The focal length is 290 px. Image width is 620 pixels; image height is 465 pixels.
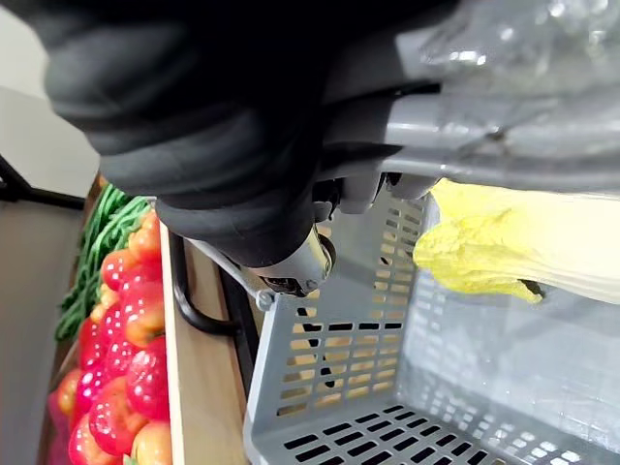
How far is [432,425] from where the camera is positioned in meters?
0.277

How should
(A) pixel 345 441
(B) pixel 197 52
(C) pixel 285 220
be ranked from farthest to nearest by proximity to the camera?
(A) pixel 345 441 > (C) pixel 285 220 > (B) pixel 197 52

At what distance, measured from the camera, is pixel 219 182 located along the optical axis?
0.061 m

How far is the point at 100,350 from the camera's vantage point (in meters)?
0.411

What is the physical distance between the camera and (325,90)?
0.210 ft

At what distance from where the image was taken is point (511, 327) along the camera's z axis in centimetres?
26.7

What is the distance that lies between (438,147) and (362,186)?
40mm

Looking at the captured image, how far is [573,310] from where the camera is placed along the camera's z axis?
0.235 metres

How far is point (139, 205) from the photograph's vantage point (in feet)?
1.618

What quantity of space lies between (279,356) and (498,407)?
0.681 feet

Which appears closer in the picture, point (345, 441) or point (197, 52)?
point (197, 52)

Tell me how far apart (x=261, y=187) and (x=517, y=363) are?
1.010 ft

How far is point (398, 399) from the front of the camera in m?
0.317

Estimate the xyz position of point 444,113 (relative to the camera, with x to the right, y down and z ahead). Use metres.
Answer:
(0.031, -0.029, 0.064)

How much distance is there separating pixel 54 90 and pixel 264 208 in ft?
0.141

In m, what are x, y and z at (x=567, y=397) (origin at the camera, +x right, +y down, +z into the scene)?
(0.216, 0.126, 0.233)

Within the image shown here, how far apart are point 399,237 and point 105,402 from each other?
1.118ft

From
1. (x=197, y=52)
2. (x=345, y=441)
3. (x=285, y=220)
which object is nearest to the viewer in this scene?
(x=197, y=52)

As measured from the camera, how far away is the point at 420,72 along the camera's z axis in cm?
6.0

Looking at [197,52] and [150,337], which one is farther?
[150,337]

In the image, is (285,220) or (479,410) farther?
(479,410)

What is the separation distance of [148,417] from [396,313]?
26.1 cm

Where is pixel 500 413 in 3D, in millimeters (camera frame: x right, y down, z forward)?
(179, 153, 261)
